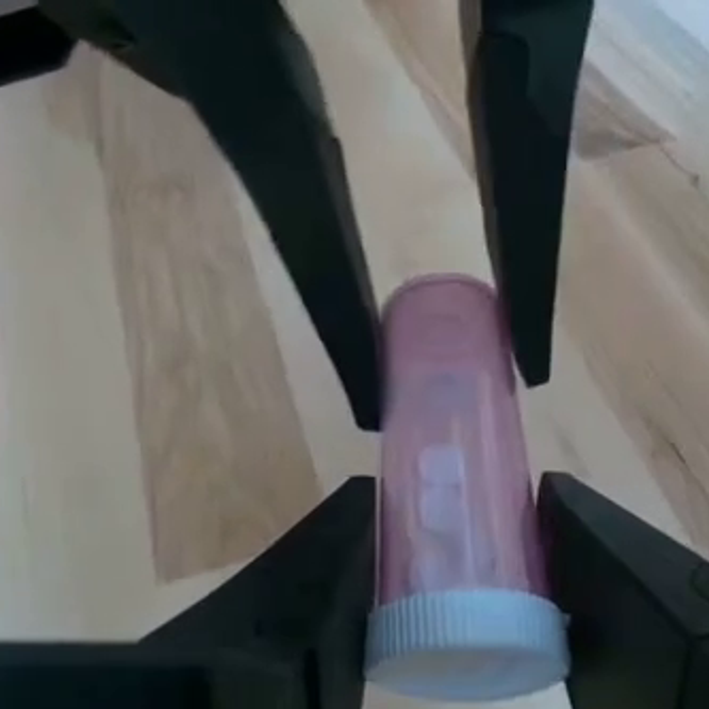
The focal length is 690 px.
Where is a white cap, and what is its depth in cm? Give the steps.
Location: (467, 646)
Opposite edges: (367, 646), (565, 646)
Span in the image = 565 - 367 = 198 px
Real span ≈ 2.4 cm
Depth = focal length · real span / span in the image = 690 · 2.4 / 198 = 8.4 cm
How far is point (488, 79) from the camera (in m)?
0.095
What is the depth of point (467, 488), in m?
0.090
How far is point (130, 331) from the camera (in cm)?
22.3
